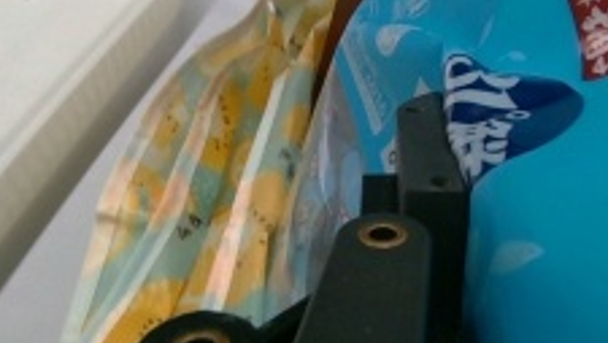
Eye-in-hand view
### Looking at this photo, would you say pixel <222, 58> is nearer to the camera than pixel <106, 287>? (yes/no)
No.

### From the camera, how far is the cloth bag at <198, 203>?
Around 22 cm.

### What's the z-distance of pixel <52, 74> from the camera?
Around 30 cm.

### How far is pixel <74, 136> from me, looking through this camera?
Around 28 cm.

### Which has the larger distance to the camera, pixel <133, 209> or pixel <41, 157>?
Pixel <41, 157>.

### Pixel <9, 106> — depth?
Around 29 cm.

